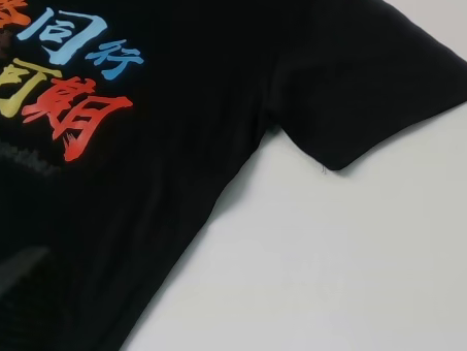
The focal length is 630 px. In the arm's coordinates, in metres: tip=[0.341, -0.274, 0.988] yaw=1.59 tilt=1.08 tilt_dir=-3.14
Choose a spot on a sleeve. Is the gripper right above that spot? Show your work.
Sleeve: at (385, 83)
Going straight down, the gripper lands: below the image
Gap right in the image ≈ 0.097 m
Gap up in the image ≈ 0.267 m
Image right, in the arm's axes = (cos(yaw), sin(yaw)) = (cos(1.59), sin(1.59)) = (-0.019, 1.000)
Image up, in the arm's axes = (-sin(yaw), cos(yaw)) = (-1.000, -0.019)
Move = gap right × image right + gap up × image up = 0.097 × (-0.019, 1.000) + 0.267 × (-1.000, -0.019) = (-0.269, 0.092) m
Goal = tip + move = (0.341, -0.274) + (-0.269, 0.092) = (0.072, -0.182) m
Distance to move = √((-0.269)² + 0.092²) = 0.284 m
Lined up (within 0.02 m)? 0.284 ≥ 0.02, so no
